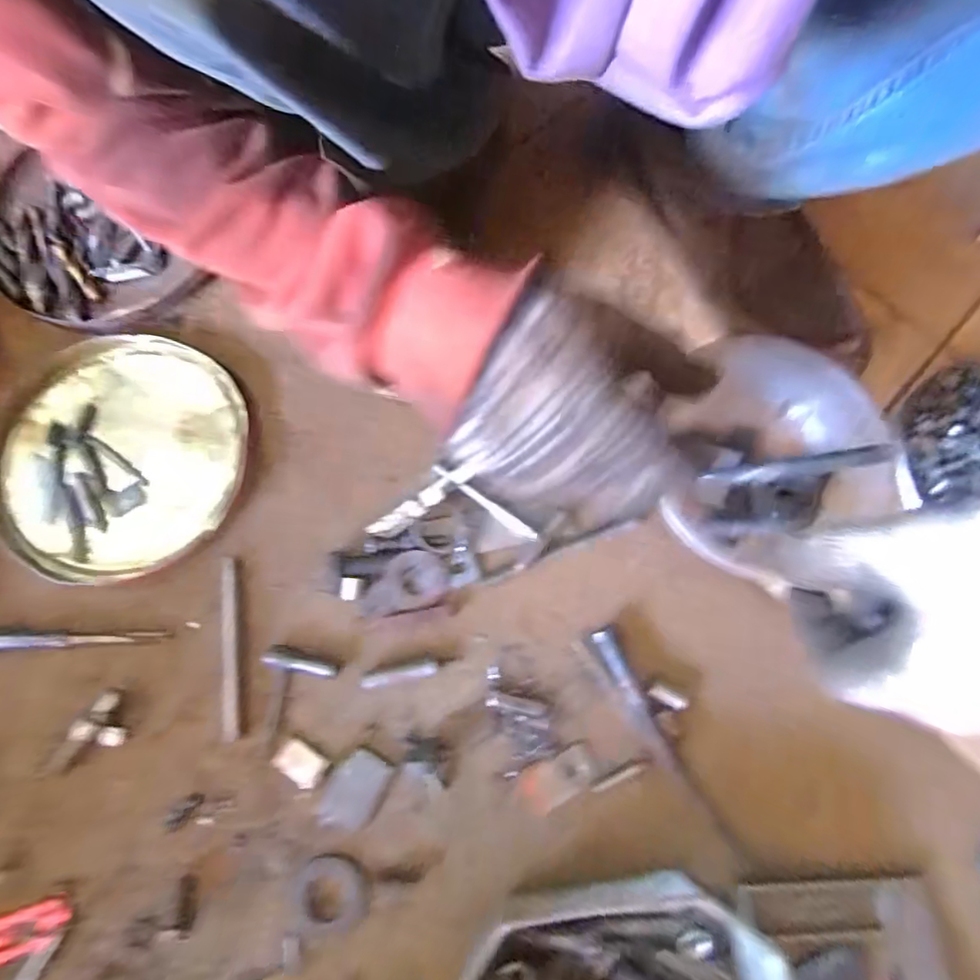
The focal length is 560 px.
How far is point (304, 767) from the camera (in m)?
0.377
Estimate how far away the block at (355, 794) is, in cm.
36.6
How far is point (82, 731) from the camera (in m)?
0.364
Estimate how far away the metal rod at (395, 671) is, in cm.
39.0
